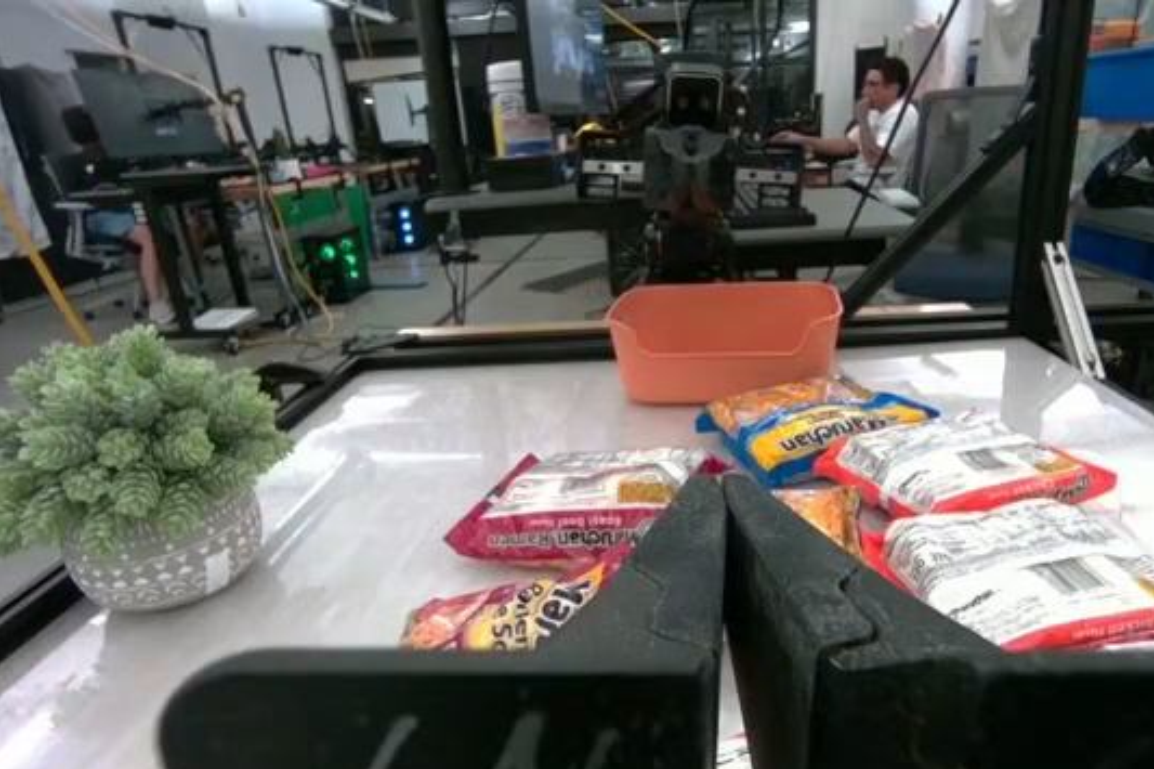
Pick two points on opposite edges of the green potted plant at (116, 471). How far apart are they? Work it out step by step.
Physical size ~ 12.8 cm
Edge pixels: (74, 580), (166, 346)
Size in pixels = sqrt((166 - 74)**2 + (580 - 346)**2) = 251 px
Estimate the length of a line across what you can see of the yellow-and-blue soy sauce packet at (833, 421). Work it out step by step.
Physical size ~ 14.4 cm
Edge pixels: (729, 448), (914, 401)
Size in pixels = sqrt((914 - 729)**2 + (448 - 401)**2) = 191 px
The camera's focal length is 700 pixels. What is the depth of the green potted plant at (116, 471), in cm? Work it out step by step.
Distance from the camera = focal length * physical size / size in pixels = 700 * 12.8 / 251 = 35.7 cm
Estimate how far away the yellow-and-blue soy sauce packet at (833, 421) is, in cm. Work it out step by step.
Distance from the camera = focal length * physical size / size in pixels = 700 * 14.4 / 191 = 52.8 cm
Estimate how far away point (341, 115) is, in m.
5.138
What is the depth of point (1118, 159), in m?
0.922
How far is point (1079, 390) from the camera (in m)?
0.594
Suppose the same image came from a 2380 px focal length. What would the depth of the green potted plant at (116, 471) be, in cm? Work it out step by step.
Distance from the camera = focal length * physical size / size in pixels = 2380 * 12.8 / 251 = 121.4 cm
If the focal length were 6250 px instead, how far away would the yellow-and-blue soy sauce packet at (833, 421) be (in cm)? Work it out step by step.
Distance from the camera = focal length * physical size / size in pixels = 6250 * 14.4 / 191 = 471.2 cm
